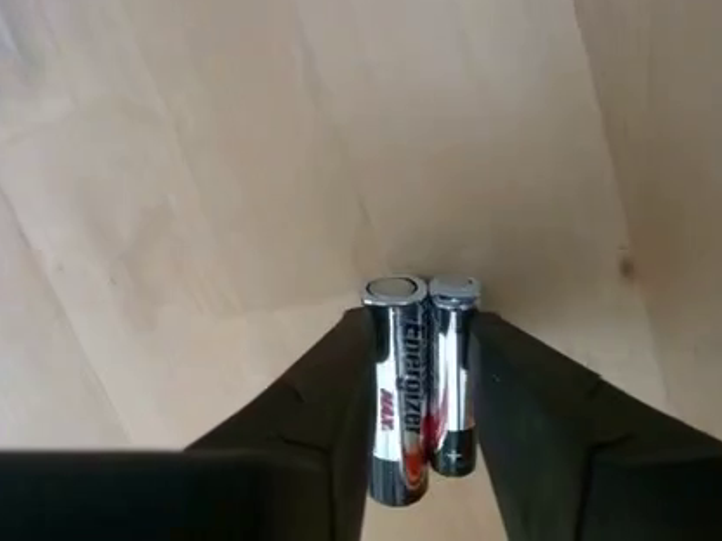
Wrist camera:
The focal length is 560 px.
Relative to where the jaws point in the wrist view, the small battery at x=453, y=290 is 9 mm up.
